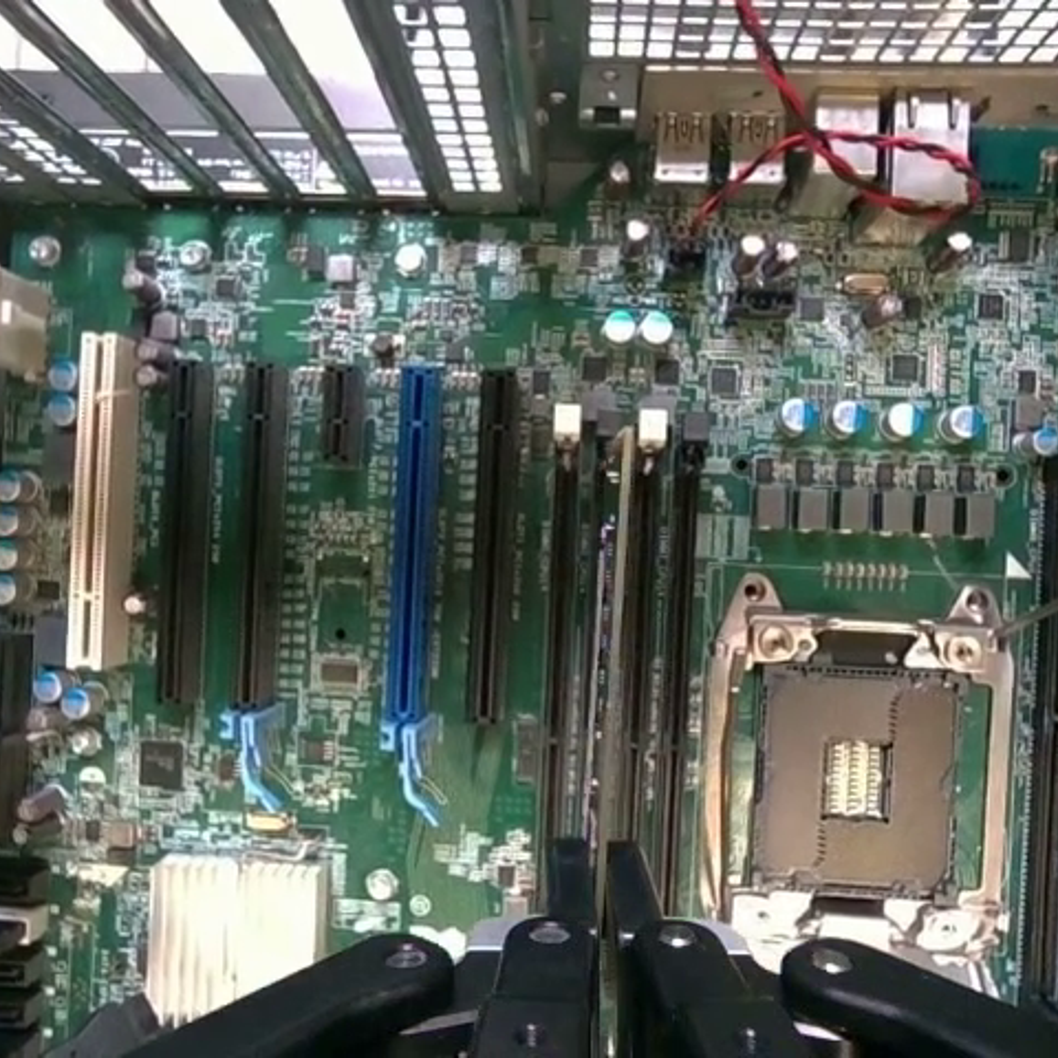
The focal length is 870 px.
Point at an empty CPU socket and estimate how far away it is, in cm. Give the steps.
Location: (860, 772)
Endpoints: (849, 893), (863, 671)
Apparent span = sqrt((863 - 849)**2 + (893 - 671)**2) = 222 px
True span ~ 5.7 cm
Distance from the camera = focal length * true span / apparent span = 870 * 5.7 / 222 = 22.3 cm
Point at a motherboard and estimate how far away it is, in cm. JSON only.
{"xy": [349, 598], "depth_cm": 23.1}
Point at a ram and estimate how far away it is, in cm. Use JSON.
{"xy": [605, 640], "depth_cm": 22.3}
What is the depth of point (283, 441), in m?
0.227
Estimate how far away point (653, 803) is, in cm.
22.4
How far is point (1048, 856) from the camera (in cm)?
21.7
